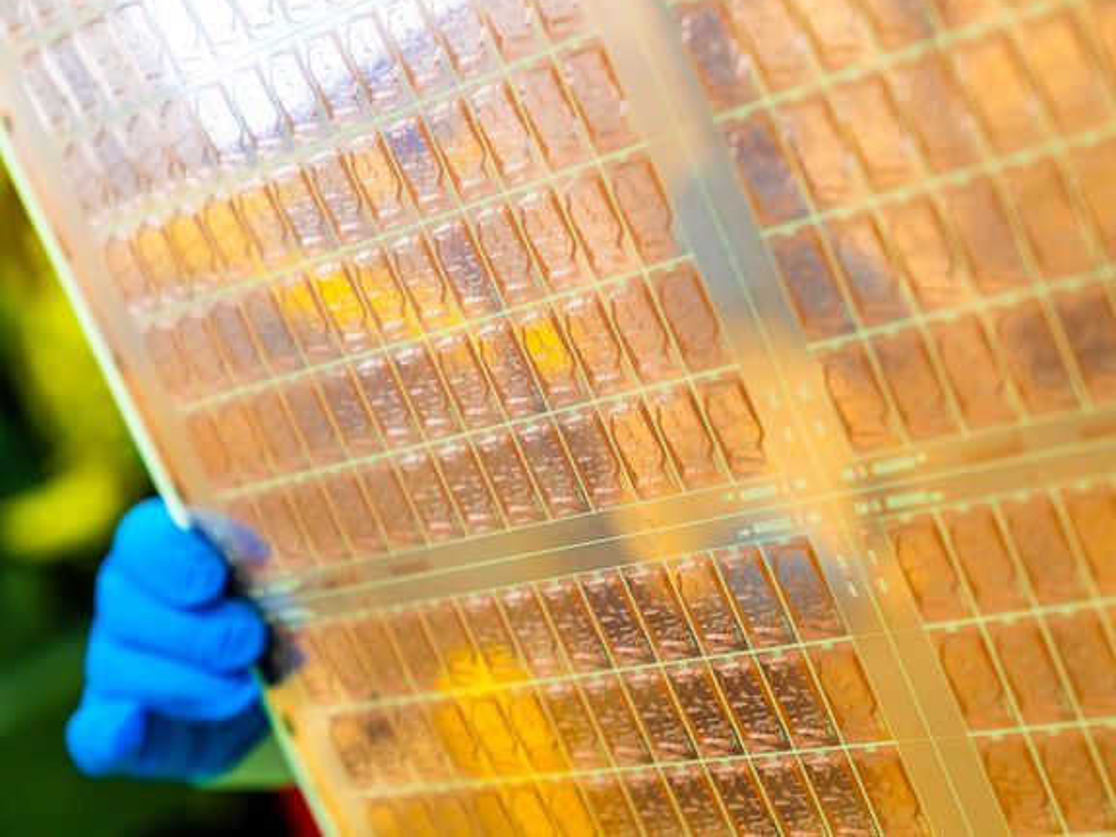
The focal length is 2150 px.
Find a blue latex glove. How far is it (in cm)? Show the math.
Position in the image: (167, 659)
Endpoints: (161, 502), (167, 777)
Size in the image = sqrt((167 - 161)**2 + (777 - 502)**2) = 275 px
Physical size ~ 9.5 cm
Distance from the camera = focal length * physical size / size in the image = 2150 * 9.5 / 275 = 74.3 cm
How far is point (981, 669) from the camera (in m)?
0.589
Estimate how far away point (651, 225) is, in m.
0.591
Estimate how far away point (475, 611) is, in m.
0.659
